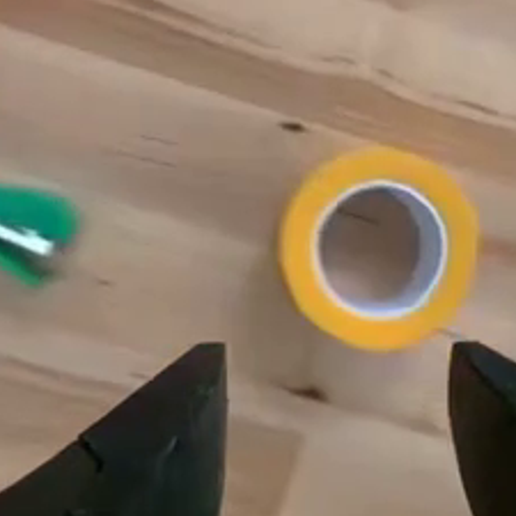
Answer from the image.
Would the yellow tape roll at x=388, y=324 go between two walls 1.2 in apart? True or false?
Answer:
False
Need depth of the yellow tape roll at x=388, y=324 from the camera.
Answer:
9.1 in
